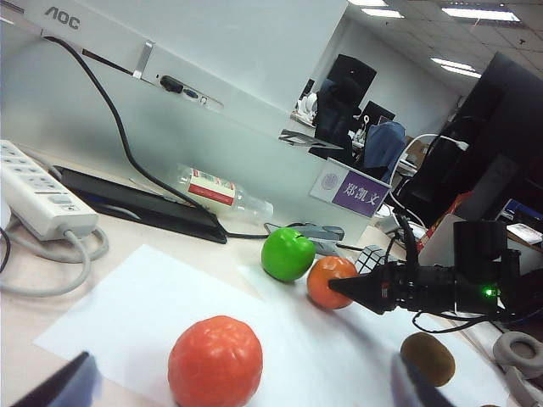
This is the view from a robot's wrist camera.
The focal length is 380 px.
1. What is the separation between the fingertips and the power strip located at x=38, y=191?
41.5 centimeters
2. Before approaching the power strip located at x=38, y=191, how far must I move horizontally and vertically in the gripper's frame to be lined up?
25.5 centimeters left; 11.2 centimeters down
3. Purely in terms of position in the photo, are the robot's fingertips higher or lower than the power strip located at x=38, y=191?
lower
